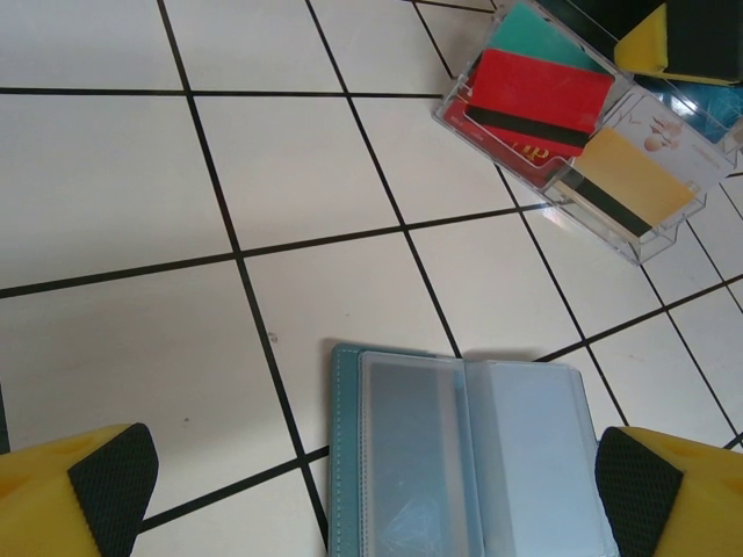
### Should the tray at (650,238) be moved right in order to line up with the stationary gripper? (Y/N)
N

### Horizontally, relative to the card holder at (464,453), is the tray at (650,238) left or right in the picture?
right

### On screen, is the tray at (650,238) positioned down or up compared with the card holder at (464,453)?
up

